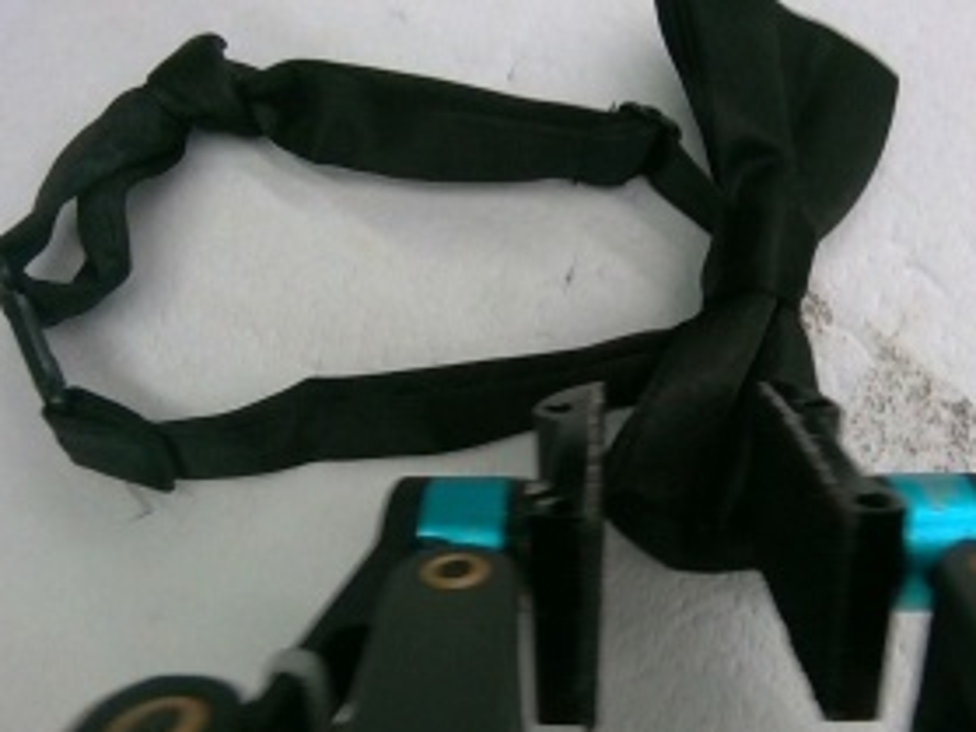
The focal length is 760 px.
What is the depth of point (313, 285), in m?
0.13
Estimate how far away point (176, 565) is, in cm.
11.1
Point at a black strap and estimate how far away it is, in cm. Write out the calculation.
Position in the image: (788, 89)
Edges: (48, 182), (802, 295)
Span in pixels = sqrt((802 - 48)^2 + (295 - 182)^2) = 762 px
True span ≈ 11.9 cm
Distance = focal length * true span / span in pixels = 760 * 11.9 / 762 = 11.9 cm
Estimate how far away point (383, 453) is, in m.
0.11
